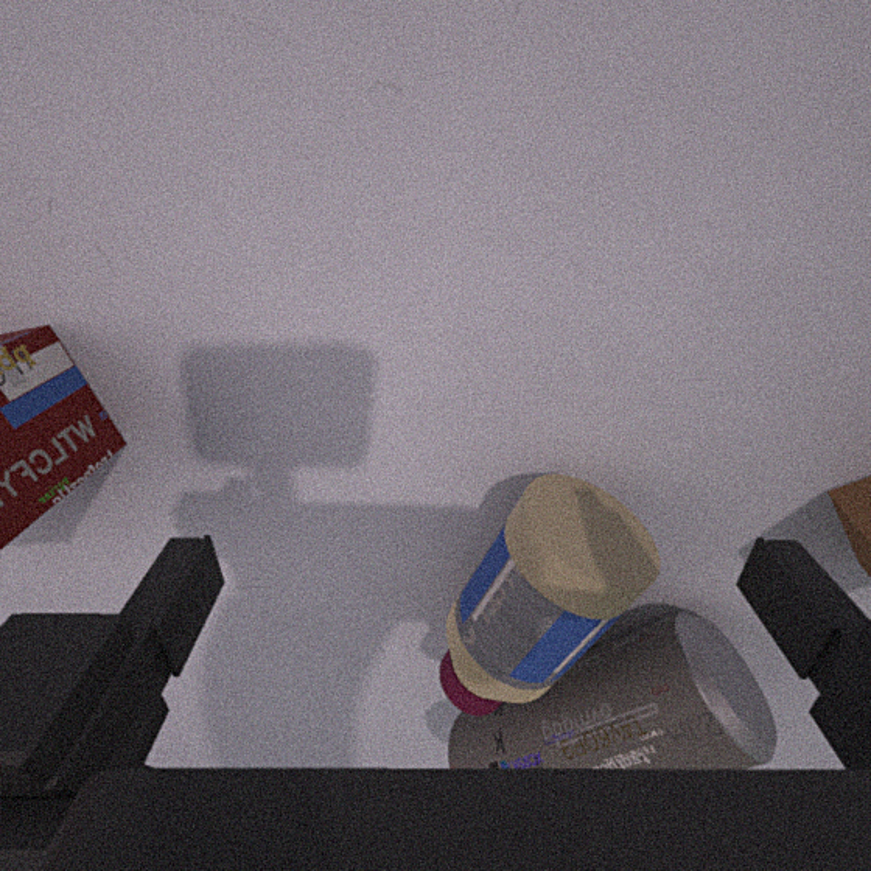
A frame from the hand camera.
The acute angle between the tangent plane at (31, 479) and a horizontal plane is 90°.
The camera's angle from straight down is 34°.
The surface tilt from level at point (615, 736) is 47°.
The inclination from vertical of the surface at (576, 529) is 0°.
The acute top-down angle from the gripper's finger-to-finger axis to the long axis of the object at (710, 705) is 49°.
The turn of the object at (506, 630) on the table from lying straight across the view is 70°.
